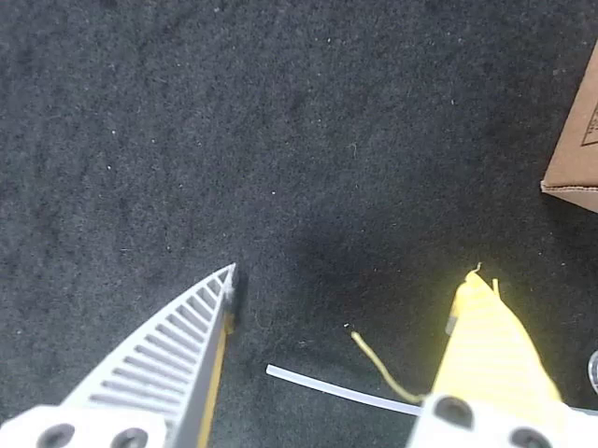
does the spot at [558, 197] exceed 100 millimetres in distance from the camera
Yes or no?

Yes.

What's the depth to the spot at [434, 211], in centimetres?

15.9

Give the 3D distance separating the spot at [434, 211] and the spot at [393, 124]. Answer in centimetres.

3.6

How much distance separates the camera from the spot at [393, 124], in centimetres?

15.8

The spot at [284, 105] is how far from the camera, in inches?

6.2

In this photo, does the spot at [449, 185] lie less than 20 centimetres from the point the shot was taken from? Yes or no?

Yes.

